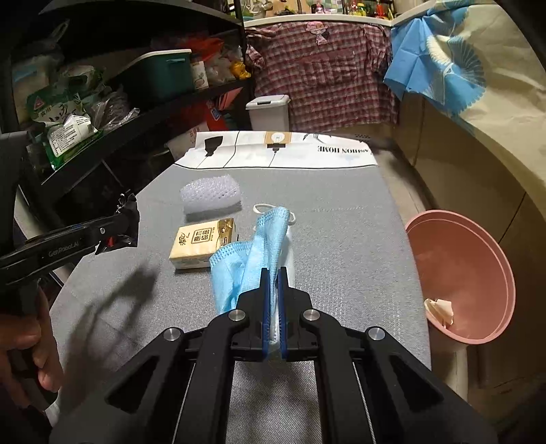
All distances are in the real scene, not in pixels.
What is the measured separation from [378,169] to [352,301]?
251 millimetres

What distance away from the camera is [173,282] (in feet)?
0.706

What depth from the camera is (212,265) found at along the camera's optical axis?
139 mm

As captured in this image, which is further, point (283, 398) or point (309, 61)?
point (309, 61)

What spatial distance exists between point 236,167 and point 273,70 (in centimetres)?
89.1

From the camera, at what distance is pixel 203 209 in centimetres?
28.8

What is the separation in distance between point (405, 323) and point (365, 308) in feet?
0.134

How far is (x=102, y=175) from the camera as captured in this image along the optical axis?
41.4 centimetres

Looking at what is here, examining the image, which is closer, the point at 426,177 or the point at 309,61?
the point at 426,177

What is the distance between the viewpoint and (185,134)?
61.2 cm

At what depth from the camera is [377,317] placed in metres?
0.152

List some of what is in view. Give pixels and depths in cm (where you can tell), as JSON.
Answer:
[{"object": "beige tissue pack", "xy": [205, 243], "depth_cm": 21.6}, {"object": "pink basin", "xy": [468, 273]}, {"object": "crumpled scrap", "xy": [440, 307], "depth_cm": 32.6}, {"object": "blue face mask", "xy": [253, 249], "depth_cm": 13.3}]

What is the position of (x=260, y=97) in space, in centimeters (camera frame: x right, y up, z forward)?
(-6.6, 69.0, 99.4)

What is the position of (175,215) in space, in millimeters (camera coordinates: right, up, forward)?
(-154, 14, 307)

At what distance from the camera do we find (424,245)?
328 millimetres

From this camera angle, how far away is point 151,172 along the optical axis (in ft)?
1.934

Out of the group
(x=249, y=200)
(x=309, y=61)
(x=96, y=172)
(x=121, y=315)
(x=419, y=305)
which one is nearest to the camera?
(x=419, y=305)

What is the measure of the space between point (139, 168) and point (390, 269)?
69.7cm
